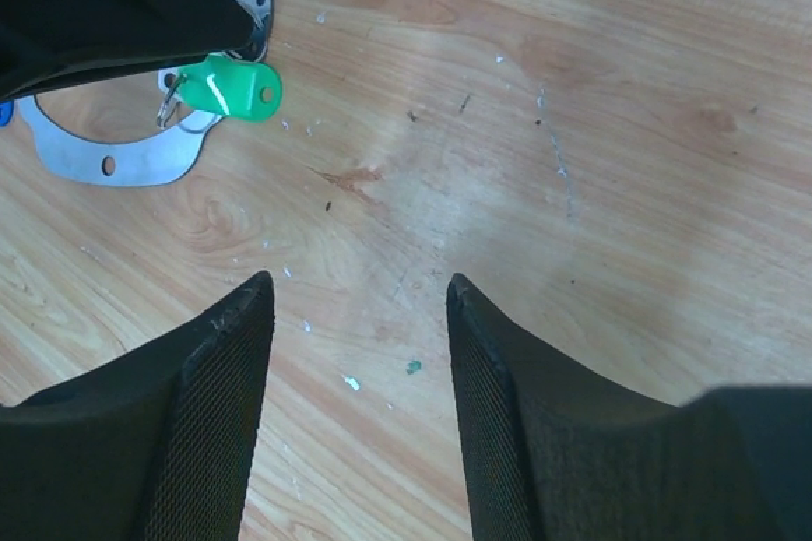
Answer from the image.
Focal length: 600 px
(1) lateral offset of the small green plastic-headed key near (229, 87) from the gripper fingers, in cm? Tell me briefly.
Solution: Looks like 5.3 cm to the left.
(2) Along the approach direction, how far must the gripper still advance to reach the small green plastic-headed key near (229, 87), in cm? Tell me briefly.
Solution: The small green plastic-headed key near (229, 87): 10.2 cm.
